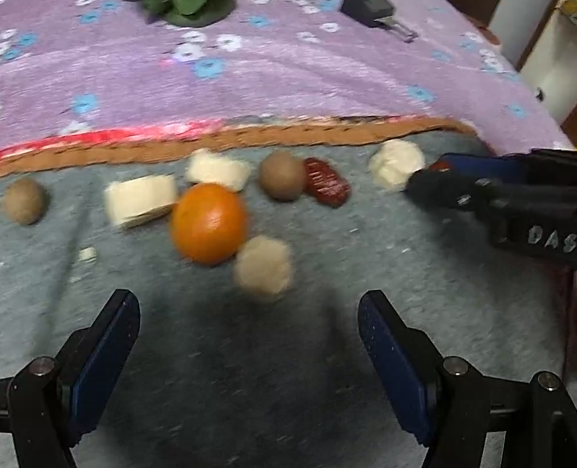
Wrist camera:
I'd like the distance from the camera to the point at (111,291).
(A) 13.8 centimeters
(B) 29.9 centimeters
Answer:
A
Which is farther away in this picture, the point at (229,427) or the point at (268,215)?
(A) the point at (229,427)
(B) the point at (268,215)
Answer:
B
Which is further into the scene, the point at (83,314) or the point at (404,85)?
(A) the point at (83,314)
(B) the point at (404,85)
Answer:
B
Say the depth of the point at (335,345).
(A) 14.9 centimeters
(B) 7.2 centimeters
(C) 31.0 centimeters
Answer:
A
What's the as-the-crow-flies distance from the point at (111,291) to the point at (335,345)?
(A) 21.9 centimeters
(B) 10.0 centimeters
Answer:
B
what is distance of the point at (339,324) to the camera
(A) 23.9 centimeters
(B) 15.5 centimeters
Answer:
B
